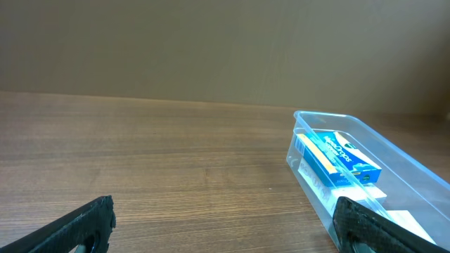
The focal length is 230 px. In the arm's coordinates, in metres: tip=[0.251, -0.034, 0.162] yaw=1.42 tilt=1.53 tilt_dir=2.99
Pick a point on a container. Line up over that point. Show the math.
Container: at (413, 204)
Going straight down, the gripper lands: below the picture
Error right in the picture ≈ 0.277 m
Error up in the picture ≈ 0.161 m
Picture right, in the arm's axes = (cos(yaw), sin(yaw)) = (cos(1.42), sin(1.42)) = (0.150, 0.989)
Picture up, in the arm's axes = (-sin(yaw), cos(yaw)) = (-0.989, 0.150)
Move = error right × picture right + error up × picture up = 0.277 × (0.150, 0.989) + 0.161 × (-0.989, 0.150) = (-0.118, 0.298) m
Goal = tip + move = (0.251, -0.034) + (-0.118, 0.298) = (0.133, 0.264) m
Length of the move = √((-0.118)² + 0.298²) = 0.321 m
Lined up to begin with (within 0.02 m)? 0.321 ≥ 0.02, so no
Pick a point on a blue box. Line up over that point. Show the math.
Blue box: at (358, 164)
Going straight down, the gripper lands: below the picture
Error right in the picture ≈ 0.204 m
Error up in the picture ≈ 0.197 m
Picture right, in the arm's axes = (cos(yaw), sin(yaw)) = (cos(1.42), sin(1.42)) = (0.150, 0.989)
Picture up, in the arm's axes = (-sin(yaw), cos(yaw)) = (-0.989, 0.150)
Move = error right × picture right + error up × picture up = 0.204 × (0.150, 0.989) + 0.197 × (-0.989, 0.150) = (-0.164, 0.231) m
Goal = tip + move = (0.251, -0.034) + (-0.164, 0.231) = (0.087, 0.197) m
Length of the move = √((-0.164)² + 0.231²) = 0.283 m
Lined up to begin with (within 0.02 m)? 0.283 ≥ 0.02, so no
